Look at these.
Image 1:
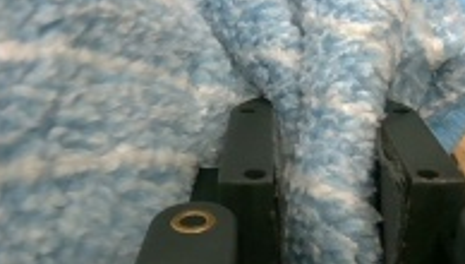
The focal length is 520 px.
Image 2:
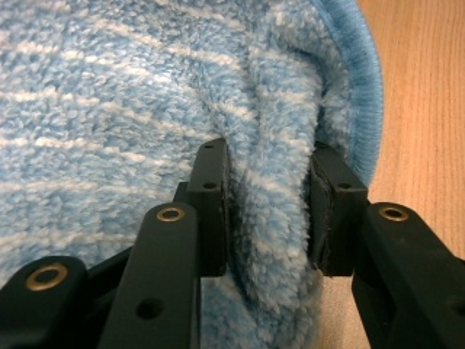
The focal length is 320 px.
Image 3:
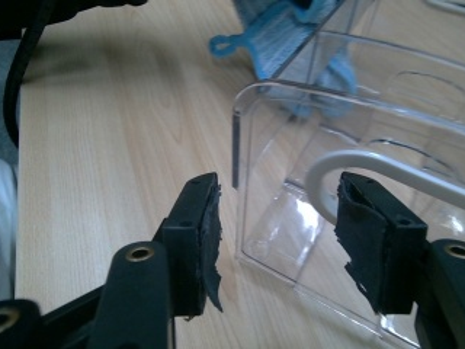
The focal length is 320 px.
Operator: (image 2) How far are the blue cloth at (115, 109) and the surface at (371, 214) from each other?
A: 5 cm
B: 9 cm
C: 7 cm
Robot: B
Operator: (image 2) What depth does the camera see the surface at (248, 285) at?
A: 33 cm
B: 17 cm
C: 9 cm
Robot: C
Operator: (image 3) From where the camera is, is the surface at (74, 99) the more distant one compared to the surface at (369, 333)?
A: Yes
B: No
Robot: A
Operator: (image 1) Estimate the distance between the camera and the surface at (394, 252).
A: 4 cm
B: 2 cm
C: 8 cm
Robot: C
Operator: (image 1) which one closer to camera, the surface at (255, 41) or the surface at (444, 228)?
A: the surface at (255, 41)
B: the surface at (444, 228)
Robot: B
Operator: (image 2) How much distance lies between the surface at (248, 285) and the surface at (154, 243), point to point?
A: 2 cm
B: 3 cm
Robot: B
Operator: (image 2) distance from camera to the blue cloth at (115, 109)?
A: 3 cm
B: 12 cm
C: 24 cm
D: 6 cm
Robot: B
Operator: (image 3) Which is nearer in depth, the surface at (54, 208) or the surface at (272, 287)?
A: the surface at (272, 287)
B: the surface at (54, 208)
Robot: A
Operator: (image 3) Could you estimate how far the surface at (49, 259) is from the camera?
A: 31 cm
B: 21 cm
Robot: B
